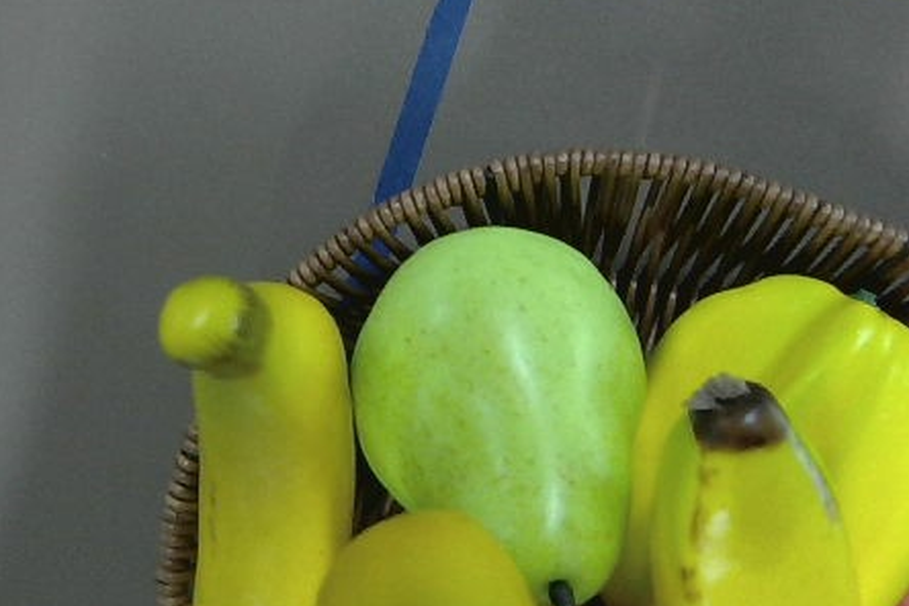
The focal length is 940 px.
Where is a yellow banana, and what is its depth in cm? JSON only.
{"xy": [258, 344], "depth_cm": 18.3}
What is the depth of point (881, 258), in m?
0.24
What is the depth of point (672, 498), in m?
0.18
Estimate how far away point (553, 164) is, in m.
0.24
